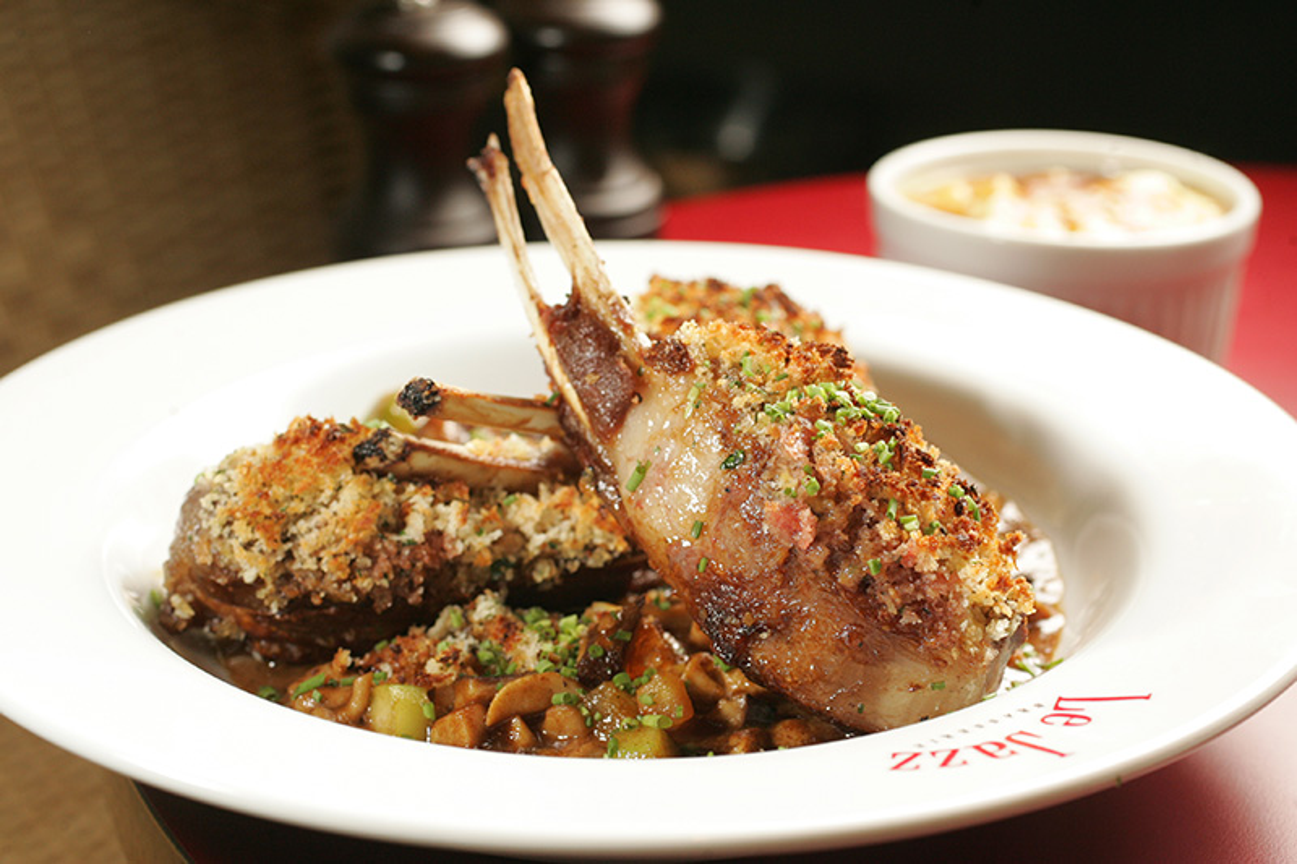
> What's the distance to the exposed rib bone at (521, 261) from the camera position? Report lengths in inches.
about 13 in
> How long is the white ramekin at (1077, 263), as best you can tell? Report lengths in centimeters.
about 9 cm
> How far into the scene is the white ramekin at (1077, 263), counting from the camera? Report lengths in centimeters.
about 42 cm
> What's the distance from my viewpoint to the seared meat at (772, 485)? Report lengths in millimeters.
about 294 mm
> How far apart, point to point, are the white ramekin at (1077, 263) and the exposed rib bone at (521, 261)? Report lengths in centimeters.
about 14 cm
